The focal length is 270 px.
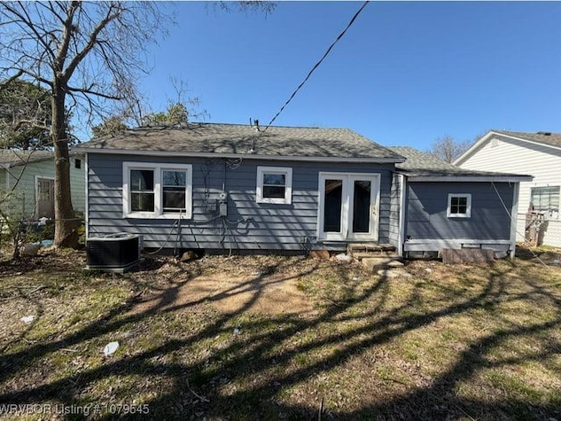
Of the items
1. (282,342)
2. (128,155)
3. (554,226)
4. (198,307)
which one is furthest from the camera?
(554,226)

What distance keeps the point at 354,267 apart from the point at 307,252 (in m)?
1.40

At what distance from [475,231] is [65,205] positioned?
442 inches

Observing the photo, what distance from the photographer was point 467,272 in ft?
20.5

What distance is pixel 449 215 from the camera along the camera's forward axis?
7.07 m

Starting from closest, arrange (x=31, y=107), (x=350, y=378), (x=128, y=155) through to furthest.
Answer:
(x=350, y=378) < (x=128, y=155) < (x=31, y=107)

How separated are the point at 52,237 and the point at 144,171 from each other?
4.45m

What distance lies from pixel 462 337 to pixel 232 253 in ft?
17.3

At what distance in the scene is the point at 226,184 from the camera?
7005 mm

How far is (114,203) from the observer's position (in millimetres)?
6757

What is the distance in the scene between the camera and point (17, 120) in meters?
7.91

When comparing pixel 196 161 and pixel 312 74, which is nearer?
pixel 312 74

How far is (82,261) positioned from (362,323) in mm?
6416

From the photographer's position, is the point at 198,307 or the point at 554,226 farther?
the point at 554,226

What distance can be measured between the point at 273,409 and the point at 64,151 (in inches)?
339

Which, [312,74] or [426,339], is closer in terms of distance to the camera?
[426,339]

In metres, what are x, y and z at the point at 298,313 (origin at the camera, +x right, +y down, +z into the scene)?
(0.26, 1.50, 3.93)

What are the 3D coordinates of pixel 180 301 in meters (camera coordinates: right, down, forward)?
(-1.59, 1.45, 4.26)

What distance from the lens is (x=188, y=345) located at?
9.97 ft

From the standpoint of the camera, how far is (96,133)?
10.4 meters

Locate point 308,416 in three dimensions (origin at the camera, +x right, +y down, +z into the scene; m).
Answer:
(0.22, 1.58, 2.07)

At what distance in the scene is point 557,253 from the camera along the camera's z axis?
862 cm

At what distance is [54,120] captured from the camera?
729 cm
